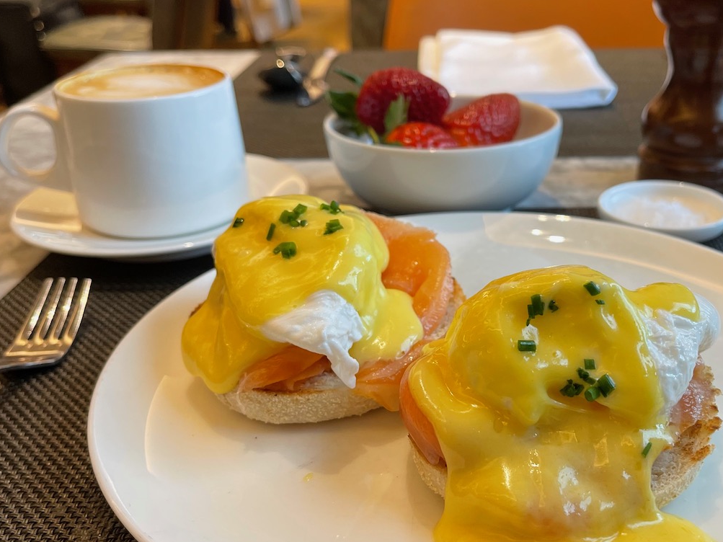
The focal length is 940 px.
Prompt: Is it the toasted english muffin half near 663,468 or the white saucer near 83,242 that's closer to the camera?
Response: The toasted english muffin half sits closer.

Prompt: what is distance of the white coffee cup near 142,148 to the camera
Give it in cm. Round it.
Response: Close to 43 cm.

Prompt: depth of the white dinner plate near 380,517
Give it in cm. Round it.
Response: Roughly 31 cm.

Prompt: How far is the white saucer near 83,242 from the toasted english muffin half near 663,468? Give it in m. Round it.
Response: approx 0.30 m

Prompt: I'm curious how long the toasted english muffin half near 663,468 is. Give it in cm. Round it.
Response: close to 10 cm

